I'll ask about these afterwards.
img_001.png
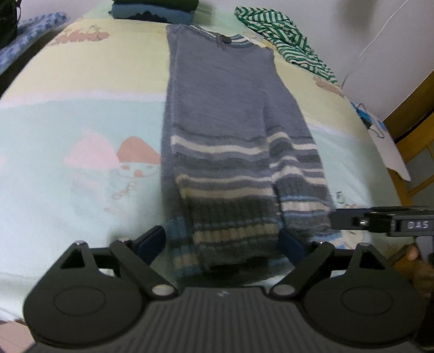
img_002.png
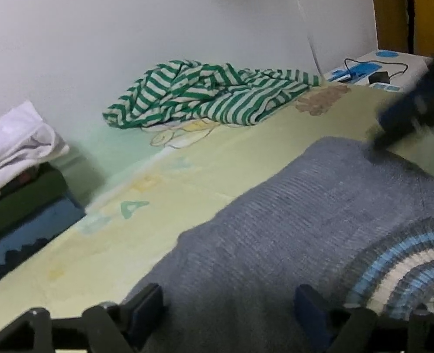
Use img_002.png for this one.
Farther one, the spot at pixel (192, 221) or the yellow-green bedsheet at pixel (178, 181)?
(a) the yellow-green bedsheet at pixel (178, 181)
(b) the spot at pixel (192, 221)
(a)

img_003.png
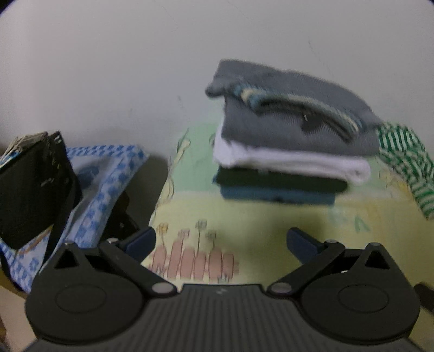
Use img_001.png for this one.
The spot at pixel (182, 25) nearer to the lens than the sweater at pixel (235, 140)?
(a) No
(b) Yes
(a)

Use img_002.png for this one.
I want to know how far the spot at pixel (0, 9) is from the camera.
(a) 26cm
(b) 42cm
(b)

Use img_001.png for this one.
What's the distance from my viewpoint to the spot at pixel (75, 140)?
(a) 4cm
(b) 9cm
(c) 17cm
(c)

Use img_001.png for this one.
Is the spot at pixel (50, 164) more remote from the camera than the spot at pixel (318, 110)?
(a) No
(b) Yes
(a)

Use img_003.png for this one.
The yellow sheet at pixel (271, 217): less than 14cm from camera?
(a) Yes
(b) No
(b)

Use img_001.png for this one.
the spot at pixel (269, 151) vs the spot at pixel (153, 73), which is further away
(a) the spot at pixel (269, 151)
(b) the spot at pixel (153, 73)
(b)

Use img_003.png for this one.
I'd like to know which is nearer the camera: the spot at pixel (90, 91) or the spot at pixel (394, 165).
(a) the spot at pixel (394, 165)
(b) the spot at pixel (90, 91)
(a)

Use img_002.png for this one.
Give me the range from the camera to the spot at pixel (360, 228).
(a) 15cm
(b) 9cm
(a)

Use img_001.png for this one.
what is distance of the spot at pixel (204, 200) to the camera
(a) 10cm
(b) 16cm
(b)

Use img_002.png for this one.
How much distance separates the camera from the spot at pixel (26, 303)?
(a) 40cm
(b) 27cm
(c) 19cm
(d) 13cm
(b)

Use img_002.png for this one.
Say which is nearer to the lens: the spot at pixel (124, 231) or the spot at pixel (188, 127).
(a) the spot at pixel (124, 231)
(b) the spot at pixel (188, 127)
(a)

